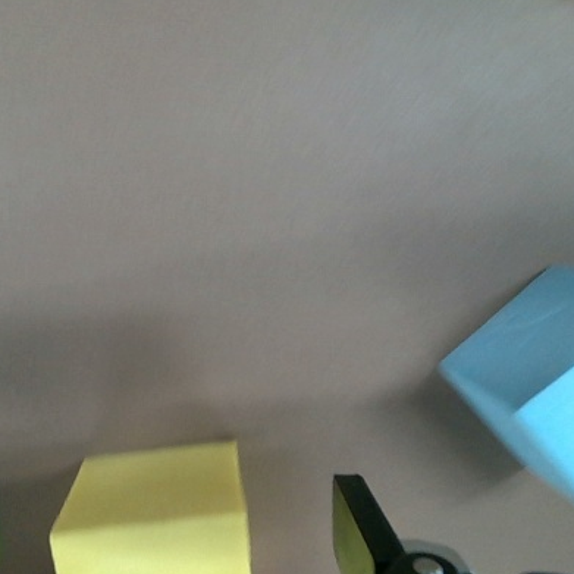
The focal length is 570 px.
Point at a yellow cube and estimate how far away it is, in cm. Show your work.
Position in the image: (156, 533)
Edge pixels: (51, 553), (249, 534)
Size in the image = √((249 - 51)² + (553 - 534)²) = 199 px
Physical size ≈ 6.1 cm
Distance = focal length × physical size / size in the image = 570 × 6.1 / 199 = 17.5 cm
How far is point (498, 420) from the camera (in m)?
0.204
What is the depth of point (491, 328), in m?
0.221
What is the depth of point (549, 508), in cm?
23.5
